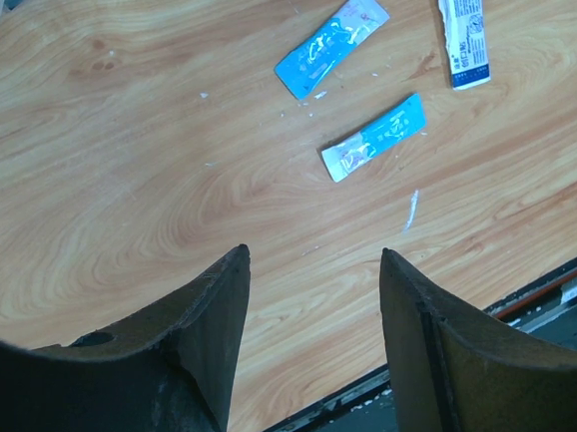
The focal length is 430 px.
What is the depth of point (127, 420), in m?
0.056
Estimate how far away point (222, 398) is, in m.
0.106
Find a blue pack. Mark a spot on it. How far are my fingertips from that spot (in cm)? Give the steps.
Where the fingertips would meet: at (313, 258), depth ~ 14.9 cm
Blue pack: at (313, 59), depth ~ 25.7 cm
Forward = object depth - fingertip depth = 25.7 - 14.9 = 10.8 cm
Right of the fingertips ~ -0.1 cm
Down from the fingertips ~ -10.6 cm
Distance = sqrt(forward**2 + right**2 + down**2) = sqrt(10.8**2 + (-0.1)**2 + (-10.6)**2) = 15.1 cm
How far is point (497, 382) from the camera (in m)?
0.054
